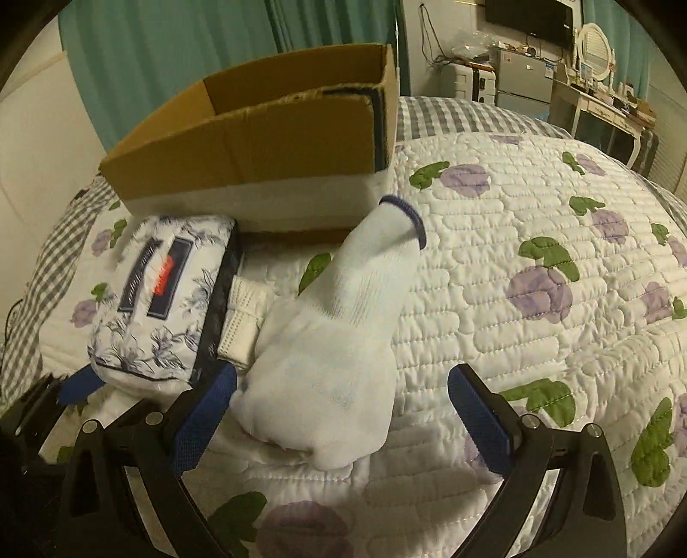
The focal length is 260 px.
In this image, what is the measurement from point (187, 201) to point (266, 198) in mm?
60

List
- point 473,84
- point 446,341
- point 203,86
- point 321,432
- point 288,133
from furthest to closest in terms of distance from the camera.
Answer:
point 473,84, point 203,86, point 446,341, point 288,133, point 321,432

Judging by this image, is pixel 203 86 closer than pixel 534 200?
No

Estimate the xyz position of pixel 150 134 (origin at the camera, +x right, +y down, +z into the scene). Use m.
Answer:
(-0.179, -0.144, 0.167)

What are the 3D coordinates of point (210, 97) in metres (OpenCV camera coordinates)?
(-0.161, -0.232, 0.231)

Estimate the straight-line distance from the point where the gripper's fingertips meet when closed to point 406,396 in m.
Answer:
0.04

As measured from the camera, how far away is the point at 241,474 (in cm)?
11.2

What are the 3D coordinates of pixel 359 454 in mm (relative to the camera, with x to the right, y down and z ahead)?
(7, 64, 88)

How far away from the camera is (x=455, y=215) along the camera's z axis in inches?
6.98

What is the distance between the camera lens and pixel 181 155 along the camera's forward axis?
0.12 m

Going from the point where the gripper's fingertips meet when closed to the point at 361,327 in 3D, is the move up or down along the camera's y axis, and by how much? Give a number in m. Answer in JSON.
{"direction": "up", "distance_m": 0.021}

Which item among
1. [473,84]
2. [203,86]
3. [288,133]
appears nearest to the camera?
[288,133]

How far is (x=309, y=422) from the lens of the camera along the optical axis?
8.4 cm

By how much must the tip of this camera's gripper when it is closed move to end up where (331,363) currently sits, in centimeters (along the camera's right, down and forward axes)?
(-0.5, -0.9, -3.4)

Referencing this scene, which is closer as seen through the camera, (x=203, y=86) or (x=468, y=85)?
(x=203, y=86)

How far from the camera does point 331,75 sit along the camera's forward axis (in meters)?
0.21

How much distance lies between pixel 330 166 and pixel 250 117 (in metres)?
0.05

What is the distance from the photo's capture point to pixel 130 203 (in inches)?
6.07

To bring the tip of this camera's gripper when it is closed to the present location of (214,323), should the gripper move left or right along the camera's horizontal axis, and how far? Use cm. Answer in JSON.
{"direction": "left", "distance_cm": 7.3}

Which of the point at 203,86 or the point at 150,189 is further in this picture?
the point at 203,86

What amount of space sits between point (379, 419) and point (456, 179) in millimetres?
193

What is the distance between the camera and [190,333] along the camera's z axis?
0.387 ft

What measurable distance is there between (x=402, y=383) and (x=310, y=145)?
13.2 centimetres

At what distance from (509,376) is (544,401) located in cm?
2.7

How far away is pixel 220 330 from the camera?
14.1 cm

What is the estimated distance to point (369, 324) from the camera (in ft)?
0.35
